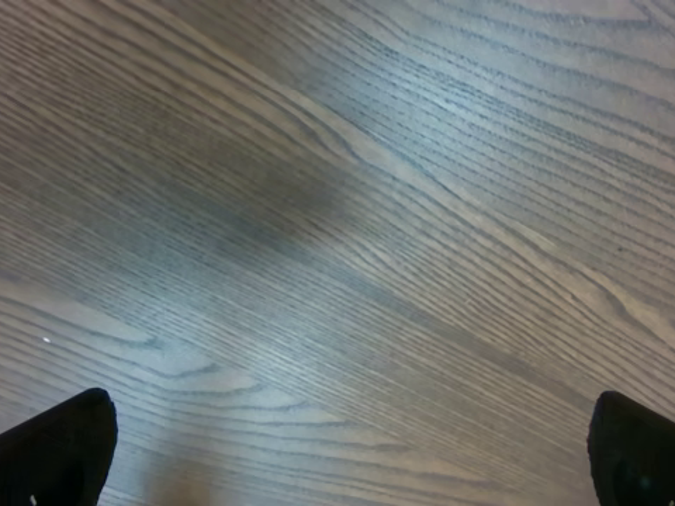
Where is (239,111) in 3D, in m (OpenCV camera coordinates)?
(-0.049, -0.071, 0.229)

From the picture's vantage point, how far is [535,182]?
252 millimetres

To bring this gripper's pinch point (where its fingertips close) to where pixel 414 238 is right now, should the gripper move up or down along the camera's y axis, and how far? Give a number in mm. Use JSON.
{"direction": "up", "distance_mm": 42}

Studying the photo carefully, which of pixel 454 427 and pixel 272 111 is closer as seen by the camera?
pixel 272 111

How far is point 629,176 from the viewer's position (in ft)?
0.833

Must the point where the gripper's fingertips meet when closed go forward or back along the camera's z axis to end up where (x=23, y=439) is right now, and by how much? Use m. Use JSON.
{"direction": "back", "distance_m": 0.024}

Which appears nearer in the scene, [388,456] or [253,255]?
[253,255]

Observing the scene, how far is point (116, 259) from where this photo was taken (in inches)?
9.90

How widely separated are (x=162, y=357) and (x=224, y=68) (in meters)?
0.169

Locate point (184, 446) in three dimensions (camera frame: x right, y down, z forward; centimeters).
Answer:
(-10.0, 12.6, 29.9)

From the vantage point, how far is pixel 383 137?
0.780 feet

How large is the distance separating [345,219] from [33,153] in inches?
6.35

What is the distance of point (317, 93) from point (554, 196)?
0.471 feet

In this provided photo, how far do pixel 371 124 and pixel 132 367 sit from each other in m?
0.199

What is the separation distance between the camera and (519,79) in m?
0.232

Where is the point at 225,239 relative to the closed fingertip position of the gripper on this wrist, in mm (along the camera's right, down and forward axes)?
(-62, -41, 156)

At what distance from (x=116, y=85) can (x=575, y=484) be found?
39.8cm

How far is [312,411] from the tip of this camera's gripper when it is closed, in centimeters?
21.2

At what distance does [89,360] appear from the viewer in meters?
0.272

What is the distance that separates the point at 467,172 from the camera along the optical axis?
0.247m

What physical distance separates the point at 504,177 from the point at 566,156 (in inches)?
1.41

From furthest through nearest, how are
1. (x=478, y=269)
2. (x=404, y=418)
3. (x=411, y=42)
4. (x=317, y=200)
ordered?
1. (x=404, y=418)
2. (x=478, y=269)
3. (x=317, y=200)
4. (x=411, y=42)

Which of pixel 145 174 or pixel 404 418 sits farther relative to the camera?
pixel 404 418

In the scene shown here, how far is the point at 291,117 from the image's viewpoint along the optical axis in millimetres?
231

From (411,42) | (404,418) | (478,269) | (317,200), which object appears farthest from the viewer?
(404,418)

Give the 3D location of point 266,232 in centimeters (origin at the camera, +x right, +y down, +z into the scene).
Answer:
(-3.9, -1.1, 25.2)

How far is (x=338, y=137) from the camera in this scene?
0.236m
